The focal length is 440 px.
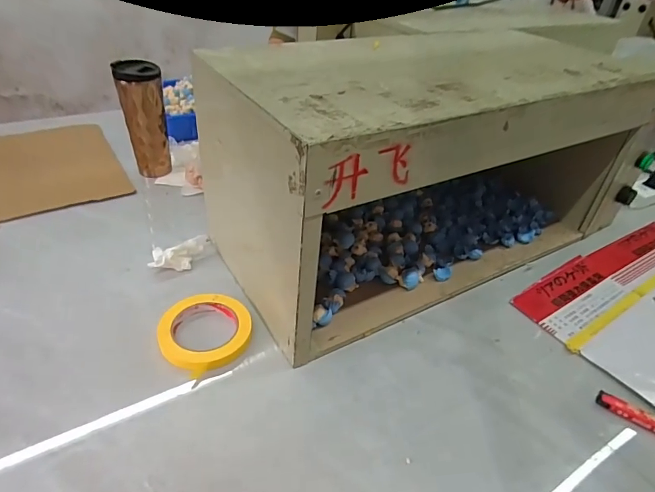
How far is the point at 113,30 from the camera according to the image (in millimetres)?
1881

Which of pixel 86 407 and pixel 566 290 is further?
pixel 566 290

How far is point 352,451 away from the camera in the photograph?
1.410ft

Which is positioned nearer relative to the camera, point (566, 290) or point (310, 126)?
point (310, 126)

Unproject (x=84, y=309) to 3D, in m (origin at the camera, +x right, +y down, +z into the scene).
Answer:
(-0.308, 0.080, 0.549)

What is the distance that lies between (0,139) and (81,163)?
147 millimetres

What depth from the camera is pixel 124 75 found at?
71.1cm

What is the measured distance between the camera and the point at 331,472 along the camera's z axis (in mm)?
413

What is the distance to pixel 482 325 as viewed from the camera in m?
0.575

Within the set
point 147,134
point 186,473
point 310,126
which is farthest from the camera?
point 147,134

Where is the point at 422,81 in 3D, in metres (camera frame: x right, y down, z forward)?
(0.105, -0.184, 0.487)

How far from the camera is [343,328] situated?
1.795ft

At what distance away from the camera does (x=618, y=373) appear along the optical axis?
53.1 centimetres

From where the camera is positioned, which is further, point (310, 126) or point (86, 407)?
point (86, 407)

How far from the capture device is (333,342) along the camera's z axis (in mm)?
533

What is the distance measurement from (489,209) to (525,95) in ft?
1.027

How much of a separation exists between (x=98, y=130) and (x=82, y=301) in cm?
55.6

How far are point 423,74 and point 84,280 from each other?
0.513m

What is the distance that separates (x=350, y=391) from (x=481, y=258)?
0.315 m

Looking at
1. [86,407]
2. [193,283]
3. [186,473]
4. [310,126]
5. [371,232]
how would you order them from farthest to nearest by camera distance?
[371,232] > [193,283] > [86,407] > [186,473] > [310,126]

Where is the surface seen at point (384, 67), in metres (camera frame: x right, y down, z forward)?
(0.068, -0.214, 0.523)

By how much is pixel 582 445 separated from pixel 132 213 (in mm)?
699

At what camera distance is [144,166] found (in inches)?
31.87
